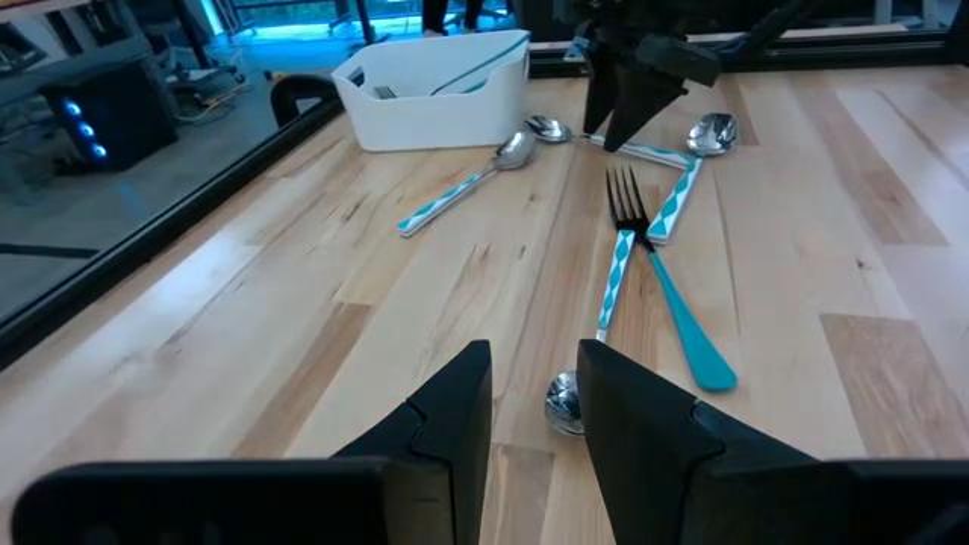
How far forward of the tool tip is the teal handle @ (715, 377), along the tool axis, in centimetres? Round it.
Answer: 12 centimetres.
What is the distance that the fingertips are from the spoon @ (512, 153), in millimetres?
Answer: 370 millimetres.
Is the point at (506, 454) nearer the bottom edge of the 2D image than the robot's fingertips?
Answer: Yes.
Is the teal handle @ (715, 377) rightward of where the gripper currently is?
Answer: Yes.
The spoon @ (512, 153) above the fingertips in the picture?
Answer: Yes.
